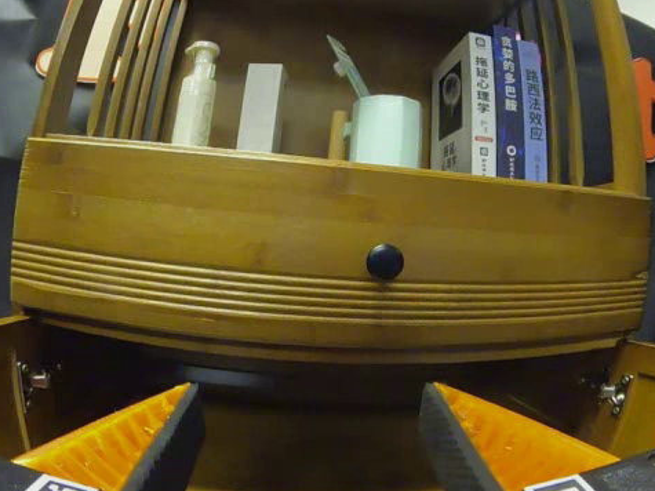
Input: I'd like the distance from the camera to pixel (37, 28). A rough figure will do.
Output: 0.57 meters, roughly.
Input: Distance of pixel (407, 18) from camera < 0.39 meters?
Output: no
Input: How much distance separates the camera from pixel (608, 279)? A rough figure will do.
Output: About 0.32 meters.
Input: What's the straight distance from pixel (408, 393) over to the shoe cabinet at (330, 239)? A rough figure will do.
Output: roughly 0.47 meters
